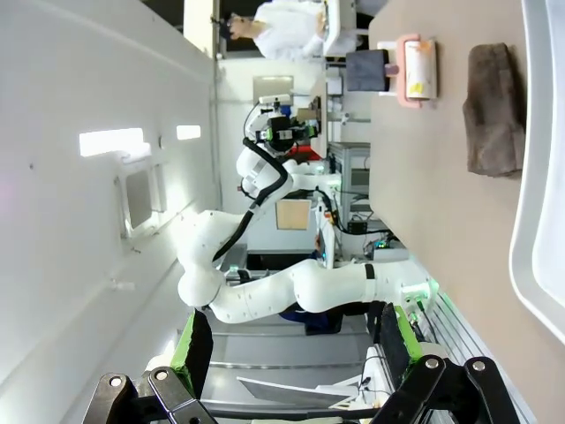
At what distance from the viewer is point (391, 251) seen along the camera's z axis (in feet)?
7.708

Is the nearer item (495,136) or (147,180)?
(495,136)

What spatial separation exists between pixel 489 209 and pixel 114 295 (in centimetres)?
273.7

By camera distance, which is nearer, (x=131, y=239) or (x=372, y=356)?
(x=372, y=356)

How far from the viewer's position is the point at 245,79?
5057 mm

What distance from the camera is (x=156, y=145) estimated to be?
324.8 cm

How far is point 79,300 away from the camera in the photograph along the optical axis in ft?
6.461

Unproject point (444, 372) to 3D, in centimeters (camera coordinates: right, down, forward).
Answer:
(5.2, 4.9, 8.6)

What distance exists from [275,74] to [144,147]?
2949 millimetres

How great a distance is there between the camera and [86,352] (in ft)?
6.403

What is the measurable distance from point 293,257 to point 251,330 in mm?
1897

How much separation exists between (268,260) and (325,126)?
12.718 ft

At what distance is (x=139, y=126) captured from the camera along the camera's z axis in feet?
9.410

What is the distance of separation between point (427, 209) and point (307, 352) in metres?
3.608

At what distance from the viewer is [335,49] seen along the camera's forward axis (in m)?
1.776

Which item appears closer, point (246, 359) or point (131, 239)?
point (131, 239)

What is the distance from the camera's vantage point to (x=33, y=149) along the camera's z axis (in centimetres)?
153.0

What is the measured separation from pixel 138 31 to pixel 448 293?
332.6 centimetres

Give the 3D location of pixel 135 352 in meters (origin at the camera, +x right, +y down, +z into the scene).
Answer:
(-1.381, 1.260, 2.654)

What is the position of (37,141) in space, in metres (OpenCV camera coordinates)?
(-1.516, -0.474, 1.555)

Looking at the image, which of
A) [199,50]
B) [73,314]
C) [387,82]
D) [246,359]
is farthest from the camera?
[199,50]

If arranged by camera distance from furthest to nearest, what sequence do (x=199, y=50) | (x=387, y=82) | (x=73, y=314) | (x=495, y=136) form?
(x=199, y=50) > (x=73, y=314) > (x=387, y=82) > (x=495, y=136)

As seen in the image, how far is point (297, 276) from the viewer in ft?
2.862
